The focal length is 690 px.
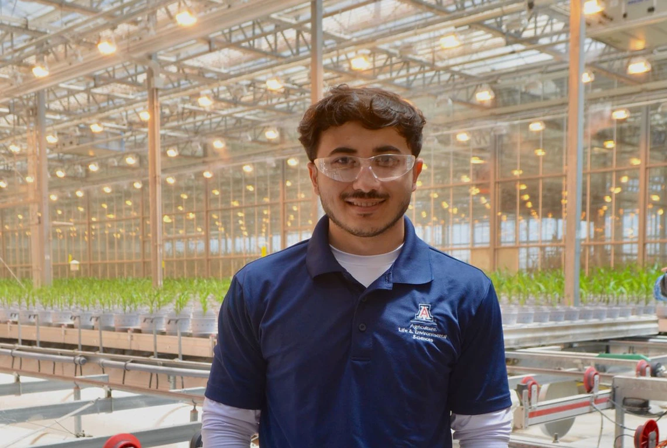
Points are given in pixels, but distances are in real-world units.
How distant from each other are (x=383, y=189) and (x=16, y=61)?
42.9ft

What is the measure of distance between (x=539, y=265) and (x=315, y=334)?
14043 millimetres

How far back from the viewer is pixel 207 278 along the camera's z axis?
63.2 ft

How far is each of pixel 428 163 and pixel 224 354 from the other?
48.5 ft

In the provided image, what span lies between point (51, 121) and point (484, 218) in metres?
12.3

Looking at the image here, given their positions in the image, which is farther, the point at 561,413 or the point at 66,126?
the point at 66,126

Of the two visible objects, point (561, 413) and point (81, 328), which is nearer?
point (561, 413)

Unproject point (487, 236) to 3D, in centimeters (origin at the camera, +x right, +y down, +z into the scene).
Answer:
(337, 27, 1516)

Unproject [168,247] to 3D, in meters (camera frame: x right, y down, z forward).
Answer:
(-5.29, 0.76, 22.31)

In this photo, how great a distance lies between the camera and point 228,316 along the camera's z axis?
1.15 meters

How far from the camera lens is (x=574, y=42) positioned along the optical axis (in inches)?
261

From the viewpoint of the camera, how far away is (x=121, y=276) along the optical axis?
2283 cm

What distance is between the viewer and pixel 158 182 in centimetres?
1116

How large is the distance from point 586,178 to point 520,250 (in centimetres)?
200

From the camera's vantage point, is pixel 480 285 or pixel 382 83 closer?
pixel 480 285

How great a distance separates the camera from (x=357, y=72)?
45.0ft

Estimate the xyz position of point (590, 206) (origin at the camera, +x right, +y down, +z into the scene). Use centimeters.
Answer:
(515, -36, 1394)

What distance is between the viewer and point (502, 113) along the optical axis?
1483cm

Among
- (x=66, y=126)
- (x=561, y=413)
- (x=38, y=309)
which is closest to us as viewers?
(x=561, y=413)

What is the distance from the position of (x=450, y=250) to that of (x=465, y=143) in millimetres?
2391

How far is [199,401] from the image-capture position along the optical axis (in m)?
2.71

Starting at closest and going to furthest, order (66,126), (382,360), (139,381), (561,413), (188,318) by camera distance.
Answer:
(382,360), (561,413), (139,381), (188,318), (66,126)

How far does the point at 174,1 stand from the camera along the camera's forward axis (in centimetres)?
947
